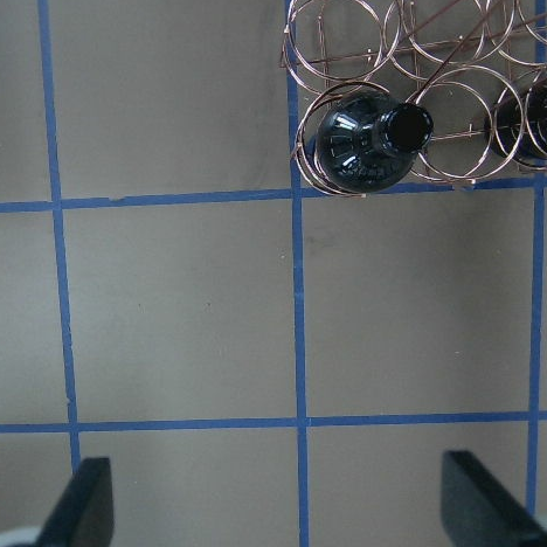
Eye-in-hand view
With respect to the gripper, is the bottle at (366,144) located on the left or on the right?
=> I'm going with right.
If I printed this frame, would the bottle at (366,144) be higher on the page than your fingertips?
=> Yes.
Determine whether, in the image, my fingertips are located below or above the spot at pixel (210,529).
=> In the image, the fingertips are above the spot at pixel (210,529).
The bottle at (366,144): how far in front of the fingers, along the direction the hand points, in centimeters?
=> Something like 20.9cm.
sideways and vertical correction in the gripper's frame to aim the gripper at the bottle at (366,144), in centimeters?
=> Shift 7.6cm to the right and 12.1cm up.
